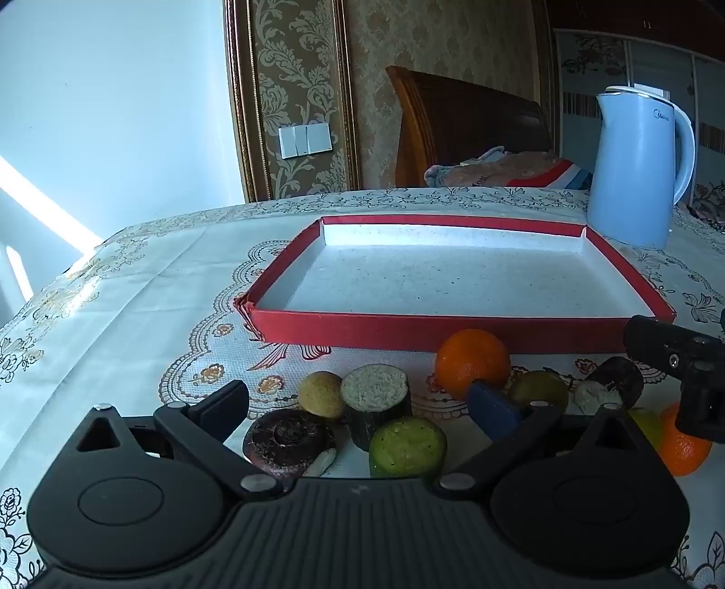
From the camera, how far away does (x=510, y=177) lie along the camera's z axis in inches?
44.32

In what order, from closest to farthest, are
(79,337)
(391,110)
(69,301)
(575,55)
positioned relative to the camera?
(79,337), (69,301), (391,110), (575,55)

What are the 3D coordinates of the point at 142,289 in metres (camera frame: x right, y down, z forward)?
(-0.251, -0.014, 0.338)

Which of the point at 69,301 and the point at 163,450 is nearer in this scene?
the point at 163,450

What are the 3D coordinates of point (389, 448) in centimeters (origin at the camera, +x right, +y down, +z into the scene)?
(1.3, 6.1, 13.1)

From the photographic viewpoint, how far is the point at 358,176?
1.084 m

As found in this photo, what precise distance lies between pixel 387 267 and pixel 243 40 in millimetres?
776

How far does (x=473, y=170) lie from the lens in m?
1.129

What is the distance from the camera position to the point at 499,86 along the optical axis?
1669 mm

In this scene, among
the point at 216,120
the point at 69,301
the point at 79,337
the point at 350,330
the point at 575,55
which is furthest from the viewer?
the point at 575,55

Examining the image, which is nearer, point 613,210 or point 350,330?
point 350,330

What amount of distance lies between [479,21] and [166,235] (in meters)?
1.977

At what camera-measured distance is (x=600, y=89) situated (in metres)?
2.258

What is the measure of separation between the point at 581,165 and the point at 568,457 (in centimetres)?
385.7

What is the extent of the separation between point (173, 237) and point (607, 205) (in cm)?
68.1

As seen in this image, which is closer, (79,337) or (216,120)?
(79,337)

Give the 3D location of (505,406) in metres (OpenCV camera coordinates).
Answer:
(0.048, 0.035, 0.101)

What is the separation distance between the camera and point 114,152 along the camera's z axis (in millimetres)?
603

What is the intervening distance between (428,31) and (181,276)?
148.9cm

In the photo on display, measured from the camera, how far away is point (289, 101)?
81.8cm

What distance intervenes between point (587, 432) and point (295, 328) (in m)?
0.185

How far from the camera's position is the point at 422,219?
36.2 cm

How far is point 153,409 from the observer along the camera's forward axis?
0.186 meters
